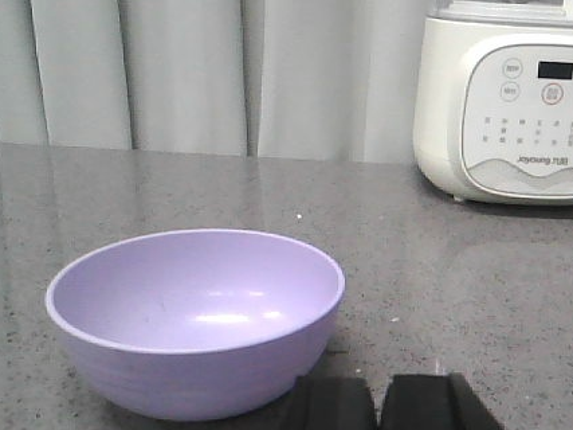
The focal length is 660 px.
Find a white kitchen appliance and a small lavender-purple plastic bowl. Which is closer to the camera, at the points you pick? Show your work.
White kitchen appliance: pixel (534, 39), depth ≈ 55.7 cm
Small lavender-purple plastic bowl: pixel (185, 325), depth ≈ 36.3 cm
Comparison: 36.3 < 55.7
Closer to the camera: small lavender-purple plastic bowl
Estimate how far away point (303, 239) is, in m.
0.53
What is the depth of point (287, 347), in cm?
27.8
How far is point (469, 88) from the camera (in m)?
0.57
